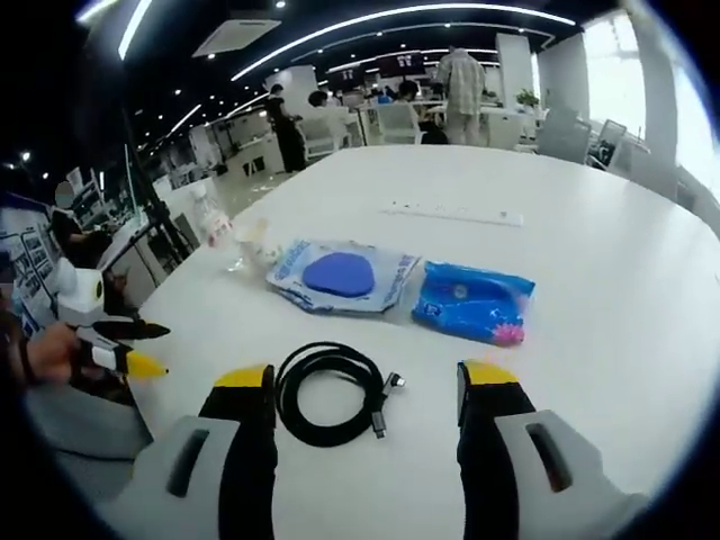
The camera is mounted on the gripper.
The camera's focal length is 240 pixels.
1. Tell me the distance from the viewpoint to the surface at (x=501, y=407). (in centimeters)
~6.4 cm
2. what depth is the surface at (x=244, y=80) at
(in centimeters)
~370.0 cm
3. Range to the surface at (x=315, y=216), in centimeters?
~51.6 cm
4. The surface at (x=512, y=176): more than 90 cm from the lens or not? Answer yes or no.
no
